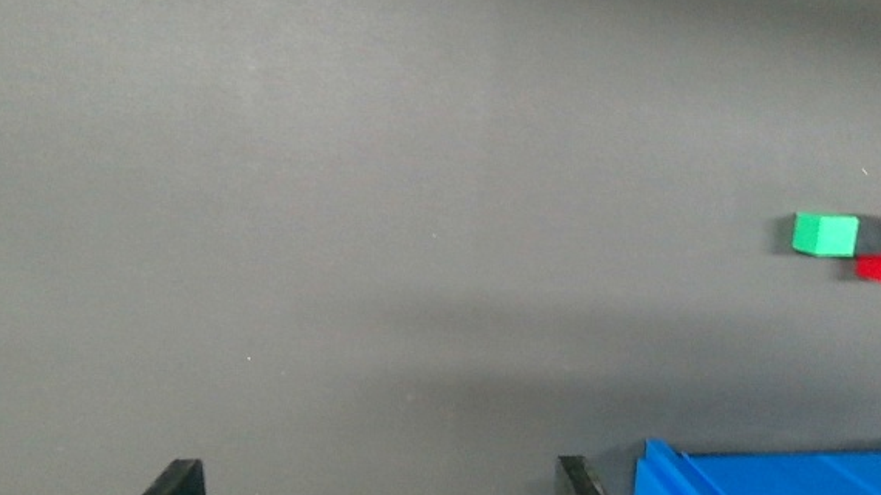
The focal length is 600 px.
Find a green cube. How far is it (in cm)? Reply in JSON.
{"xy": [823, 234], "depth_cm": 54.3}
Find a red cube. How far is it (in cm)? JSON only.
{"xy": [874, 265], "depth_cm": 56.3}
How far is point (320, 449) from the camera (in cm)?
59.4
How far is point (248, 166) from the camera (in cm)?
53.4
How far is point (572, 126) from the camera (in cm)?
54.2
